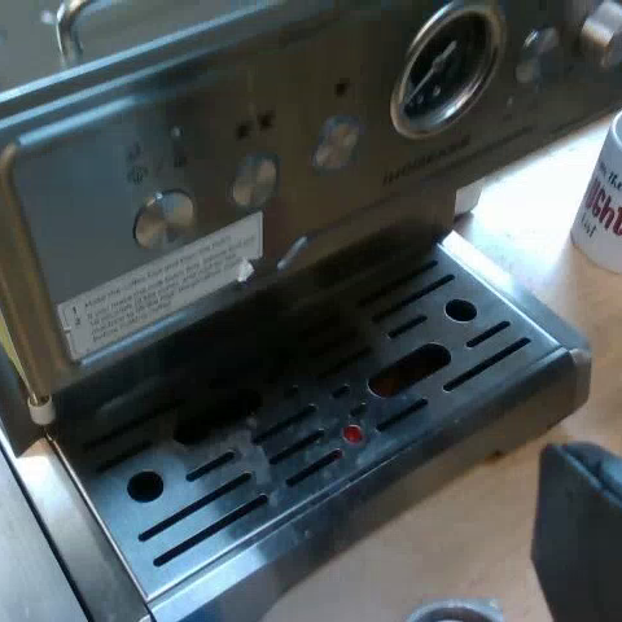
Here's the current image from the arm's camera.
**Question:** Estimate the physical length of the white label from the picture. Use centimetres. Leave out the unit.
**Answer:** 6.7

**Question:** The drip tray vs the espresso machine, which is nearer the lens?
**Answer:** espresso machine

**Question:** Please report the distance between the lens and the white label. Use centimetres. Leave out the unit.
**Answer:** 22.8

